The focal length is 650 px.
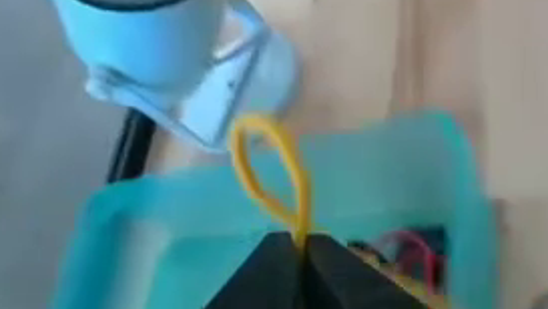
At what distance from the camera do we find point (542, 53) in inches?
14.04

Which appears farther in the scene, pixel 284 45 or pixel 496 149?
pixel 284 45

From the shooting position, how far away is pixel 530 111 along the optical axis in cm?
34.4

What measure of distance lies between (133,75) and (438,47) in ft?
0.617

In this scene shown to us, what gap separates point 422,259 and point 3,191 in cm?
242.3

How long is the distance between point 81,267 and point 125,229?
0.135 feet

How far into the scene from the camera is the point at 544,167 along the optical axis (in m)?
0.323

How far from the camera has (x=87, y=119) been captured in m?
2.365

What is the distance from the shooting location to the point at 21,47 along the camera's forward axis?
3.064 metres

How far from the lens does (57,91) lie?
8.574 feet

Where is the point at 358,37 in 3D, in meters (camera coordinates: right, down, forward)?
(0.057, -0.081, 0.450)

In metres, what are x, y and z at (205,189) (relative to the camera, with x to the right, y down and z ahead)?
(-0.042, 0.021, 0.391)

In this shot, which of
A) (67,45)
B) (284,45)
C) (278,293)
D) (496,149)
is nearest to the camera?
(278,293)

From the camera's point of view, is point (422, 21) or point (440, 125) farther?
point (422, 21)

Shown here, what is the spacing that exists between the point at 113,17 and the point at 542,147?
22.7 centimetres

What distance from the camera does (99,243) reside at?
42.2 centimetres

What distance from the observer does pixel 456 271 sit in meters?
0.250

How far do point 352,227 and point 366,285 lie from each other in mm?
291

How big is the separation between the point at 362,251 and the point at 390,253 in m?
0.014

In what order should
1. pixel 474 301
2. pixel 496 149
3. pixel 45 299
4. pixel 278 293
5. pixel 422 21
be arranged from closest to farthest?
pixel 278 293, pixel 474 301, pixel 496 149, pixel 422 21, pixel 45 299

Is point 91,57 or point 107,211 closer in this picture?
point 91,57

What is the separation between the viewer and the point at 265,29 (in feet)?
1.600

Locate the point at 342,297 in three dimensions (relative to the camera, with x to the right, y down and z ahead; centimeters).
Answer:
(0.8, 1.8, 8.1)
